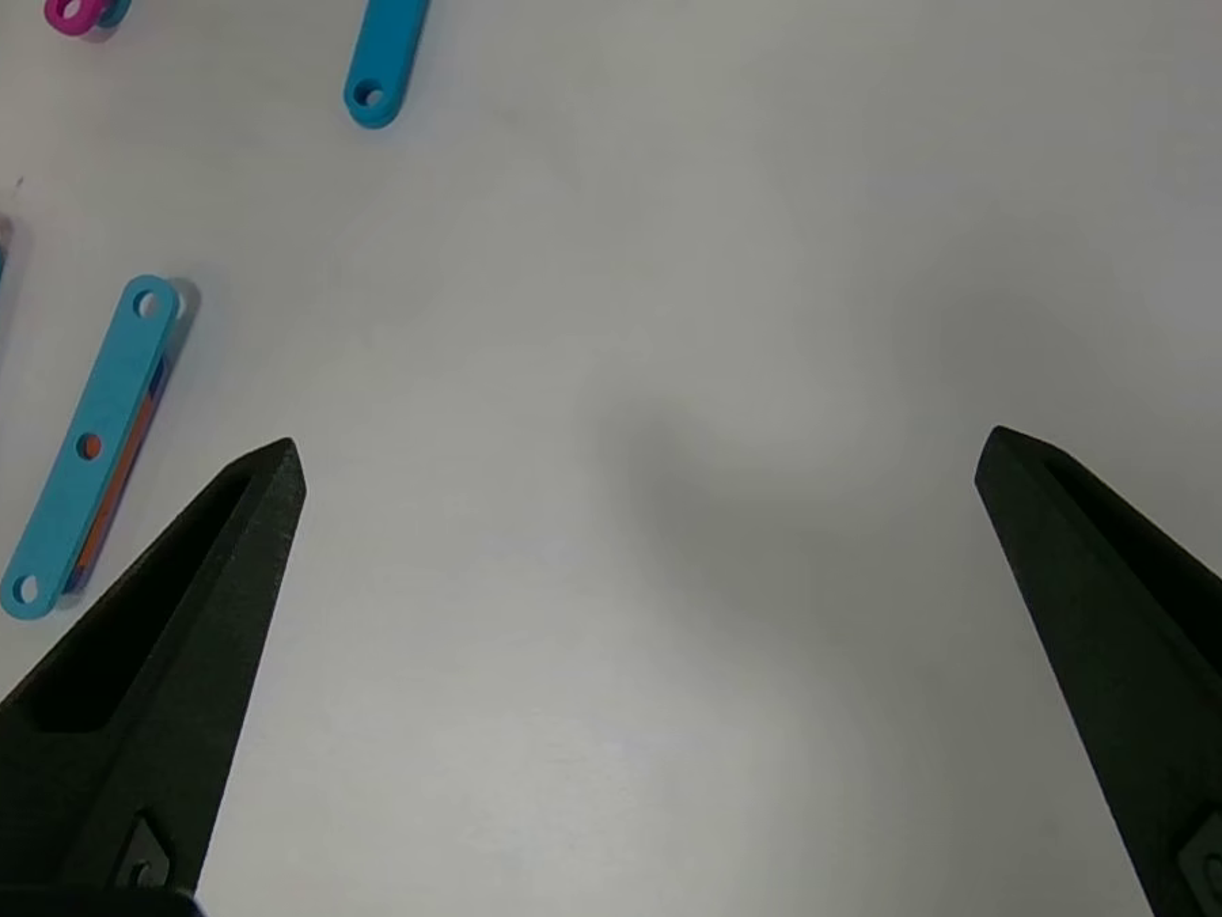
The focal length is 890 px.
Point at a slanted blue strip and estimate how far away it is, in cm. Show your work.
Pixel: (135, 344)
Edges: (20, 617), (162, 279)
Size in pixels = √((162 − 20)² + (617 − 279)²) = 367 px
Real size ≈ 11.7 cm
Depth = focal length × real size ÷ size in pixels = 890 × 11.7 ÷ 367 = 28.4 cm
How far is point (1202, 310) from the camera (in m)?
0.24
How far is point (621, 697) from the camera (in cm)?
25.5
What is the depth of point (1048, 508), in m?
0.10
